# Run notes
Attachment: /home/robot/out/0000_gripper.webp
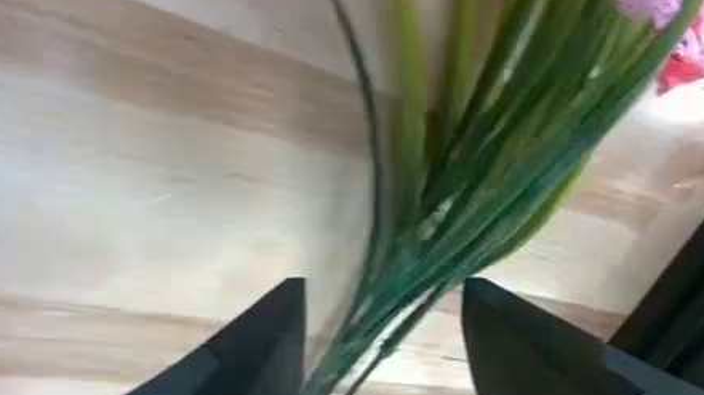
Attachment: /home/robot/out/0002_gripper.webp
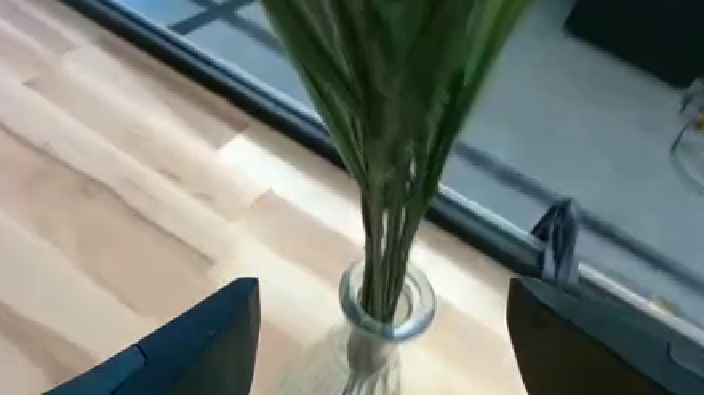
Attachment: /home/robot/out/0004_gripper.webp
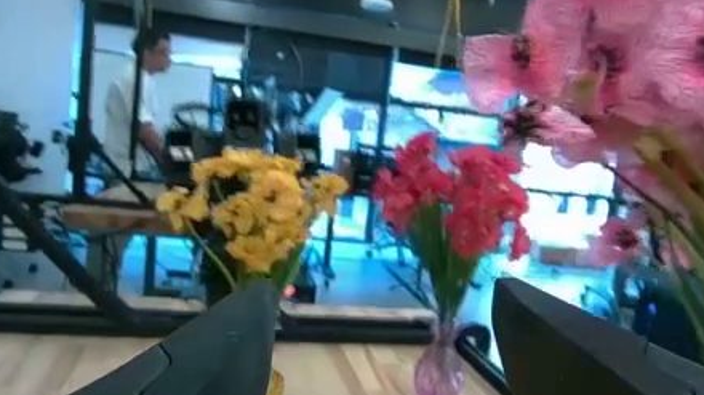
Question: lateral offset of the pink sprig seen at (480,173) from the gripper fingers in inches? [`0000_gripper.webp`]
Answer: right: 0.9

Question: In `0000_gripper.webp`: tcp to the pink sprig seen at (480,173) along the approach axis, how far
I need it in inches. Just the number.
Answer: 1.2

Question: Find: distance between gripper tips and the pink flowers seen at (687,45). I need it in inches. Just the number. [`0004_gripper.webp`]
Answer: 4.3

